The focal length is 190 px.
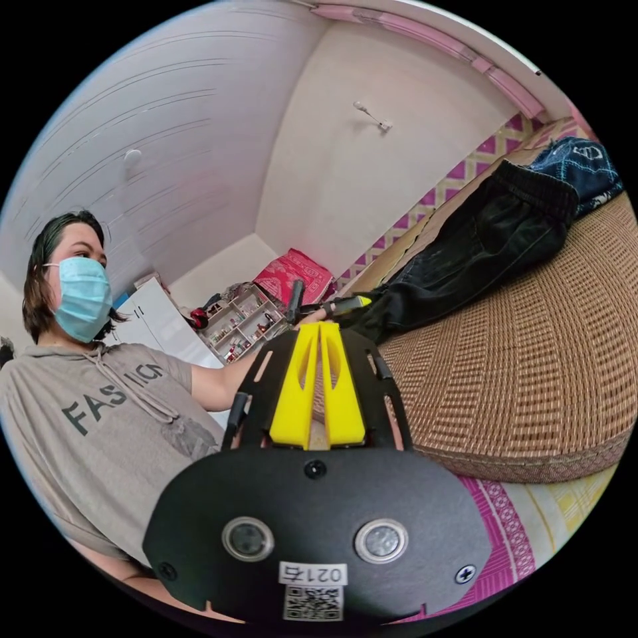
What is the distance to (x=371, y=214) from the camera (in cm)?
214.9

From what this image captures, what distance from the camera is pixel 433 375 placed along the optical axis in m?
0.305

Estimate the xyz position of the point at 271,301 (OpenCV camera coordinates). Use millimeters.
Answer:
(-952, -437, 3468)

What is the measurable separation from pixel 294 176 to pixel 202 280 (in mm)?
2659

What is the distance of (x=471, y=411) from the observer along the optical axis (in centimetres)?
18.9

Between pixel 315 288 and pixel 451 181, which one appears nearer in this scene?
pixel 451 181

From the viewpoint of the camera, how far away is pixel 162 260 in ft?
8.134

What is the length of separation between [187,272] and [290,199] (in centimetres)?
258.0

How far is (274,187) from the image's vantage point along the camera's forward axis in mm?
2732

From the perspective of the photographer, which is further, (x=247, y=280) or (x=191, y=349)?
(x=247, y=280)

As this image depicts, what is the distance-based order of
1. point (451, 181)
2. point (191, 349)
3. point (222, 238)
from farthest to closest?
point (222, 238), point (191, 349), point (451, 181)

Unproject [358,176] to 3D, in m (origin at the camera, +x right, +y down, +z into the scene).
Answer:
(0.447, -1.799, 1.857)

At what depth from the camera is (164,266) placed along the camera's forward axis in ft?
8.577

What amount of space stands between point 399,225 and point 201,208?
9.787ft

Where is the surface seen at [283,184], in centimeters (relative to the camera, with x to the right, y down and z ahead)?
(-63.6, -231.4, 258.3)

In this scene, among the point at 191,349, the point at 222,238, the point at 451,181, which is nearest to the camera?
the point at 451,181

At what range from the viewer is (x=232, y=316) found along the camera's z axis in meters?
3.329

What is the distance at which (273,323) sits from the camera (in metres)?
3.426

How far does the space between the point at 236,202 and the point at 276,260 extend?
4.484 ft

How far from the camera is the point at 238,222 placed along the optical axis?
130.34 inches

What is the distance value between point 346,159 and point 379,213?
0.802 m

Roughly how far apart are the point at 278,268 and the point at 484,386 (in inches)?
141.02
